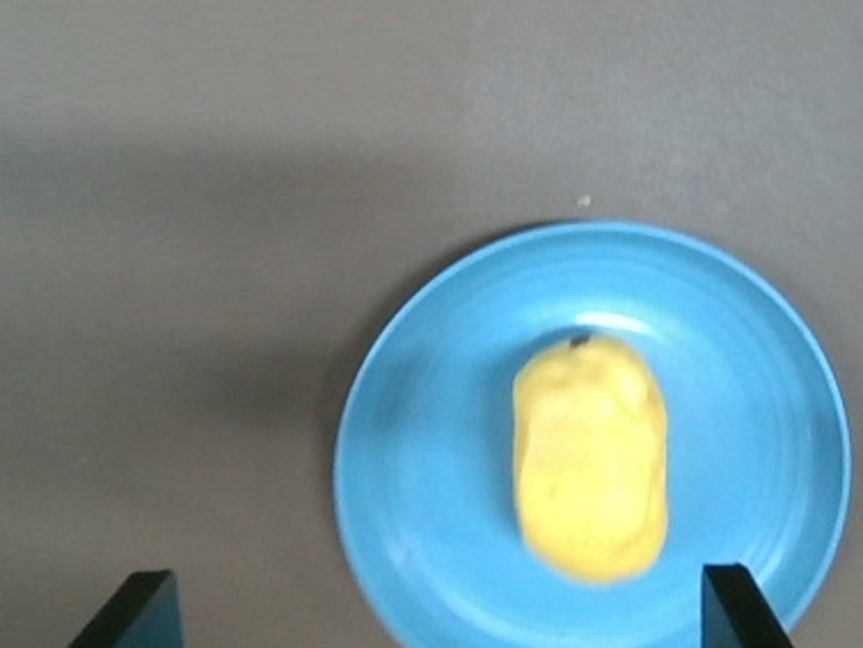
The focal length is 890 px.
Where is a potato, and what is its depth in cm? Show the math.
Position in the image: (591, 461)
Endpoints: (590, 337), (590, 582)
Span in pixels = 582 - 337 = 245 px
Actual span ≈ 8.7 cm
Distance from the camera = focal length · actual span / span in pixels = 890 · 8.7 / 245 = 31.6 cm
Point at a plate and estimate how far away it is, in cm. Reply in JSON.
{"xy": [429, 500], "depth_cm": 34.5}
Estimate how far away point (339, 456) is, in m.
0.332
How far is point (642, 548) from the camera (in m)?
0.312
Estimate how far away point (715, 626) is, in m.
0.138
